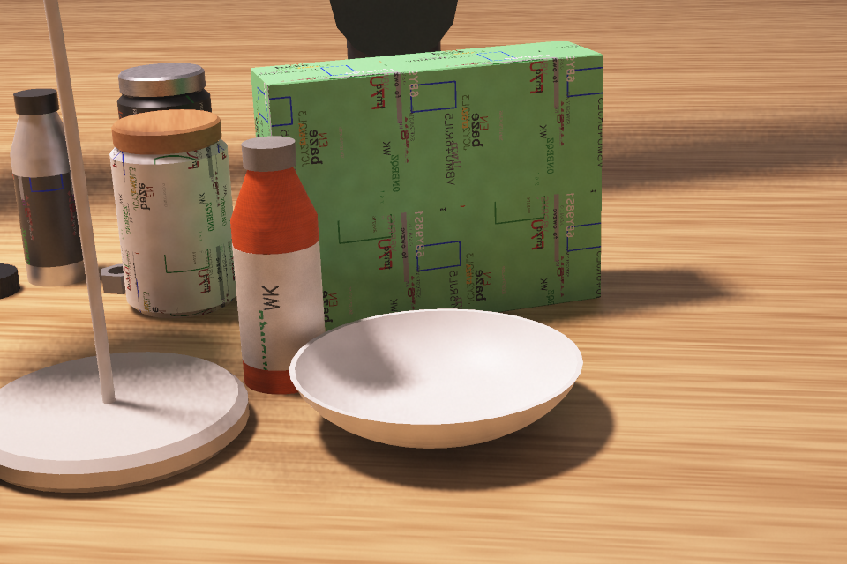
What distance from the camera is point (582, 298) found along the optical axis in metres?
0.897

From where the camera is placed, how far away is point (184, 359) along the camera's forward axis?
778mm

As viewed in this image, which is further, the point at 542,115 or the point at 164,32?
the point at 164,32

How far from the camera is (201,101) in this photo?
94.0cm

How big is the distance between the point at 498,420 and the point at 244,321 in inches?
7.19

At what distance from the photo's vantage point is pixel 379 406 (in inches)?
29.10

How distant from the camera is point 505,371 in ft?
2.512

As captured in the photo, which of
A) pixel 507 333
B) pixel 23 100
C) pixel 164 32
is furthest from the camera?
pixel 164 32

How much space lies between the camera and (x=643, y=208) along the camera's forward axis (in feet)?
3.597

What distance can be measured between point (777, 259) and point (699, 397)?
0.254m

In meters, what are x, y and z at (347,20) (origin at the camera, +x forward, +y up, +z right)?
(1.033, 0.203, -0.059)

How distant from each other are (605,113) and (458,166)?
63.3cm

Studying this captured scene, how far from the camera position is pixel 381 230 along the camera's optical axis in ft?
2.750

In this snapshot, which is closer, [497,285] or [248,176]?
[248,176]

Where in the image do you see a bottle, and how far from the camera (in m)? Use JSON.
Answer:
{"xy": [274, 264], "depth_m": 0.743}

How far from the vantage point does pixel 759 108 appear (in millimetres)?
1433

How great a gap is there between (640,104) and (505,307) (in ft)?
2.157

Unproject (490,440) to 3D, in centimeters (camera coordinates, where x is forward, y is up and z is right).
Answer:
(68.4, -8.2, 3.5)
